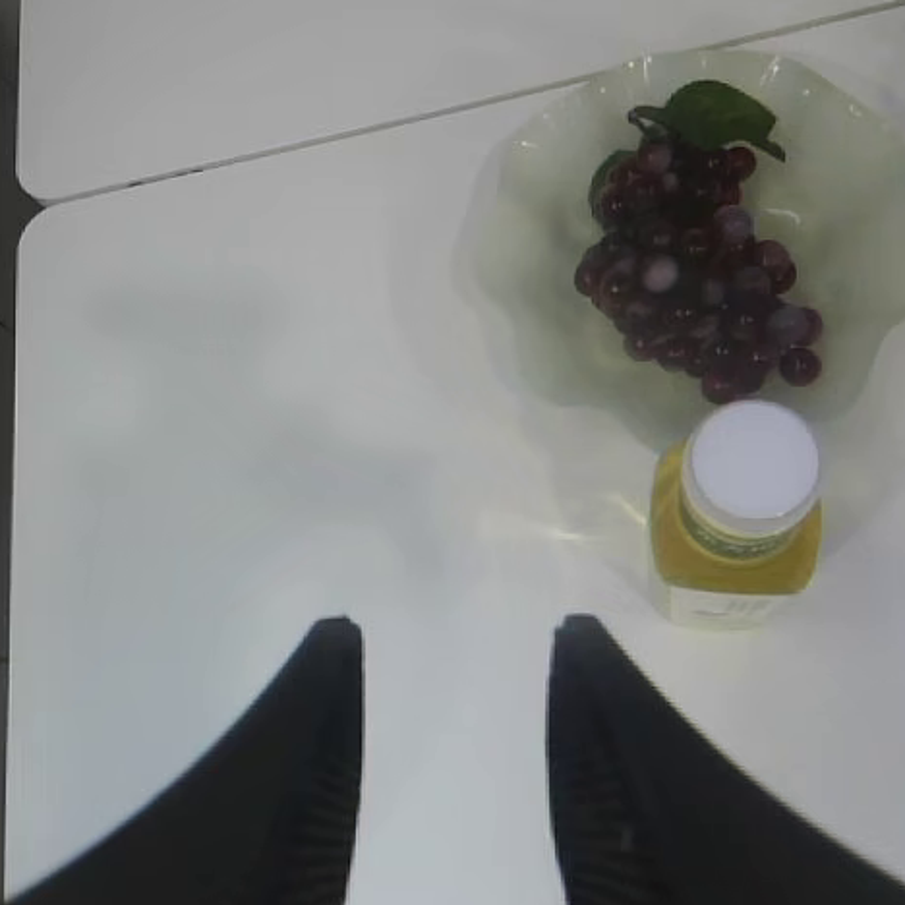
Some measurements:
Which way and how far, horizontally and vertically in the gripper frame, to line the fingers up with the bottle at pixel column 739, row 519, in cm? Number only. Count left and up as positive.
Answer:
[-8.8, -5.5]
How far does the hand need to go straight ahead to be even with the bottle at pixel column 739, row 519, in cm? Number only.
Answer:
15.9
